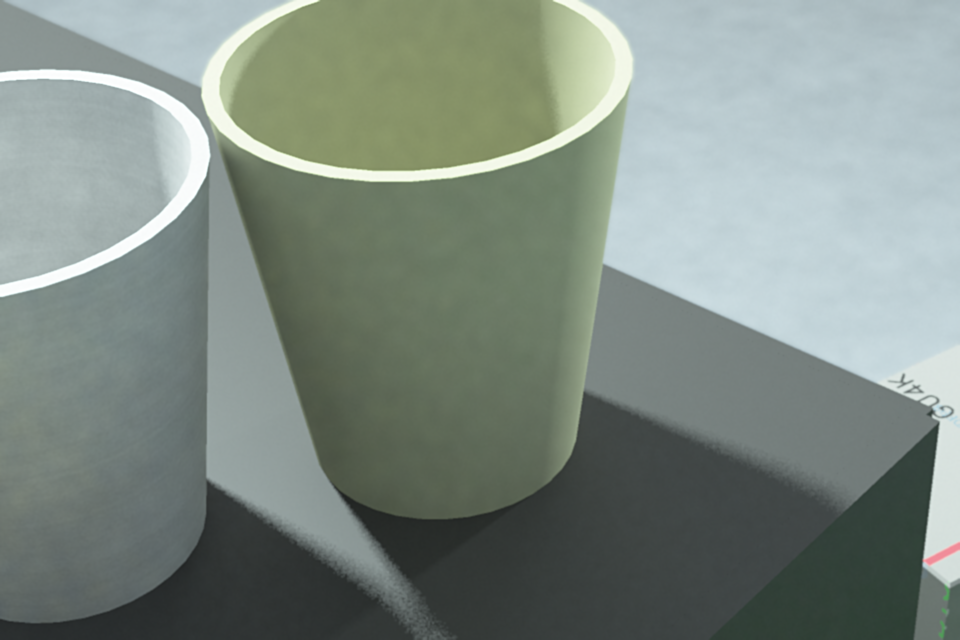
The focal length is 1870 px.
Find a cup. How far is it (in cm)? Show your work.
Pixel: (436, 264)
Edges: (254, 259), (603, 259)
Span in the image = 603 - 254 = 349 px
Physical span ≈ 6.5 cm
Depth = focal length * physical span / span in the image = 1870 * 6.5 / 349 = 34.8 cm
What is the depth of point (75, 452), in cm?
32.2
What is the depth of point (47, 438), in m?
0.318
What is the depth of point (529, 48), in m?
0.369
